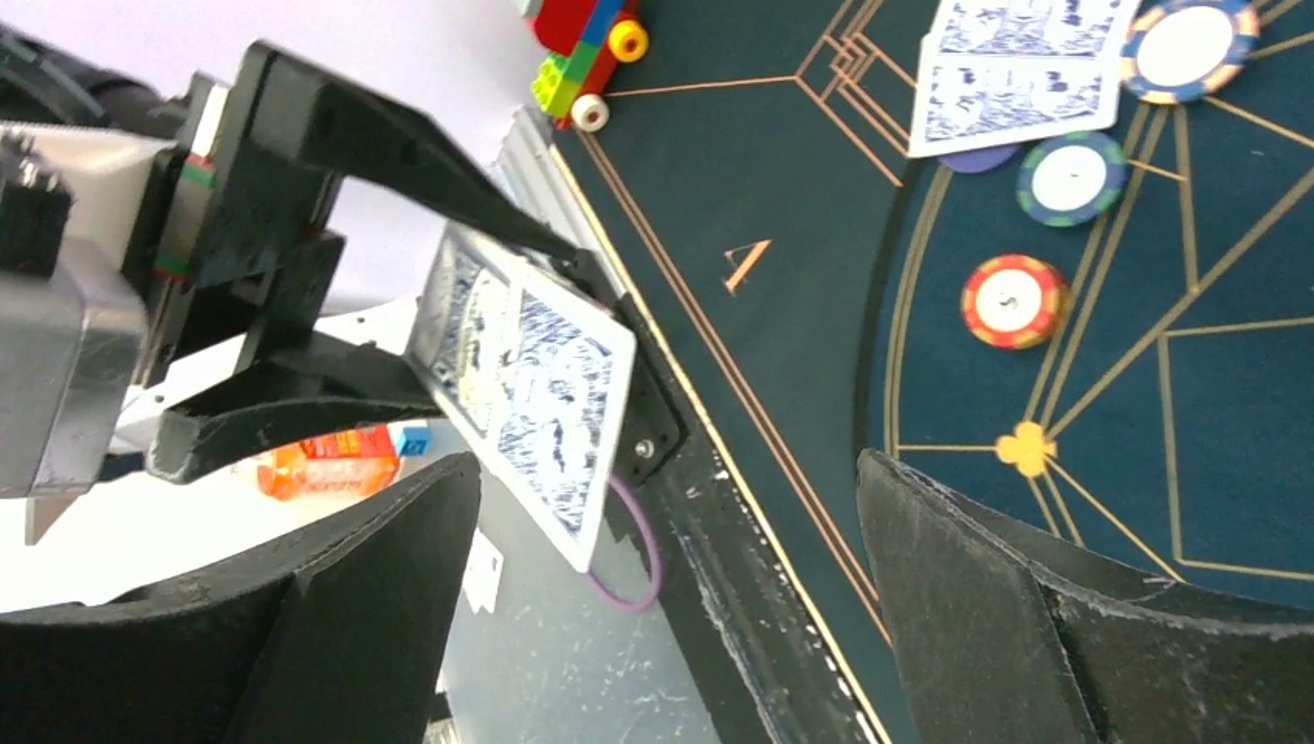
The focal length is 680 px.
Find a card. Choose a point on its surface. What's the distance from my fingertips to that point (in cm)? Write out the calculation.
Where the fingertips would meet: pixel (660, 500), depth: about 14.8 cm
Card: pixel (992, 101), depth: about 30.8 cm
Ahead = object depth - fingertip depth = 30.8 - 14.8 = 16.0 cm
Right of the fingertips: about 15.1 cm
Down from the fingertips: about -15.5 cm
Distance = sqrt(ahead^2 + right^2 + down^2) = sqrt(16.0^2 + 15.1^2 + (-15.5)^2) = 26.9 cm
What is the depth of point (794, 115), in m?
0.41
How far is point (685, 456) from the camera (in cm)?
47.2
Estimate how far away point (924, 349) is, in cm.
33.8
